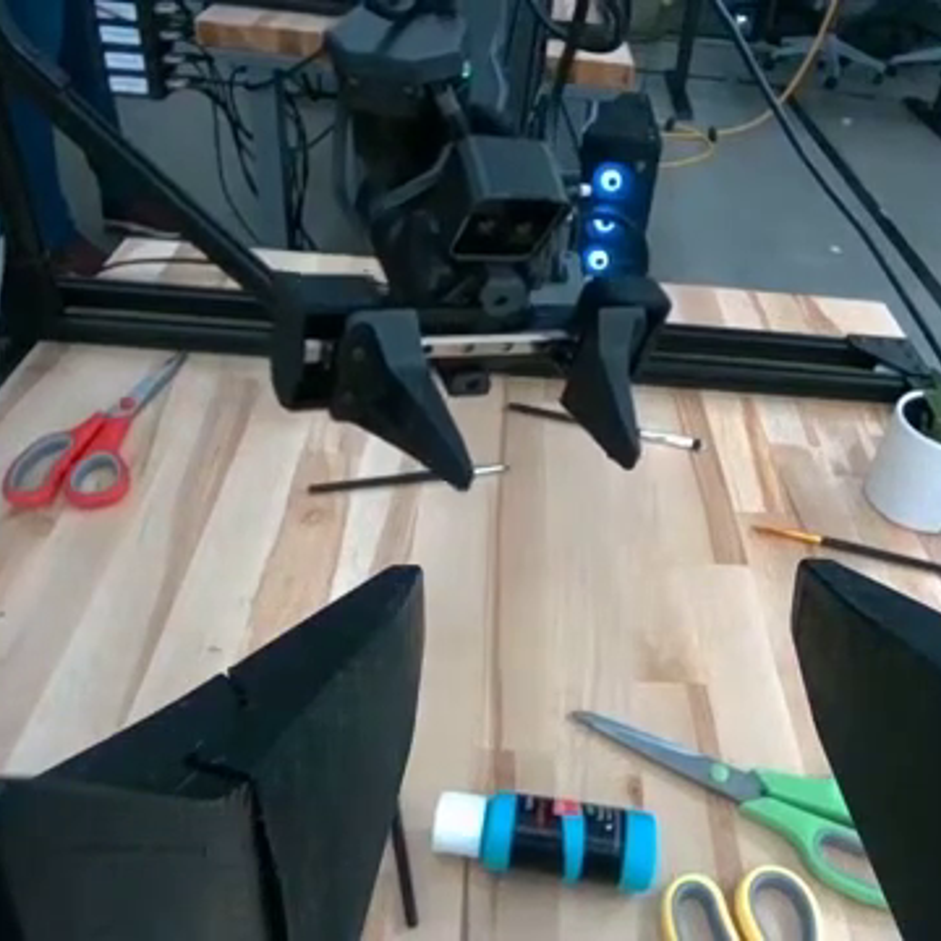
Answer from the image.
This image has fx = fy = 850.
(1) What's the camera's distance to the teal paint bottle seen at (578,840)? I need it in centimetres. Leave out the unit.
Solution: 36.8
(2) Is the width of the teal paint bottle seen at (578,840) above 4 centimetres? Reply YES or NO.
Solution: NO.
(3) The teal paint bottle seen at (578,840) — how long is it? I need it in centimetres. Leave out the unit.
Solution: 9.8
